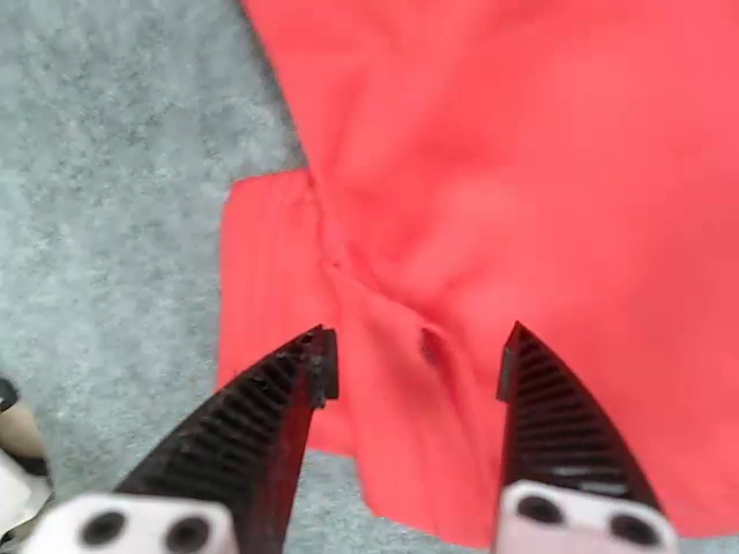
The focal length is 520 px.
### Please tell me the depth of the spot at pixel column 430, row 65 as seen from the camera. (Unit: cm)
roughly 14.1 cm

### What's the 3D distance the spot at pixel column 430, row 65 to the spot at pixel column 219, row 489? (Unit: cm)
roughly 11.4 cm

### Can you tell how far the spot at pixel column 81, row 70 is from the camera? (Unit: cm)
roughly 15.0 cm

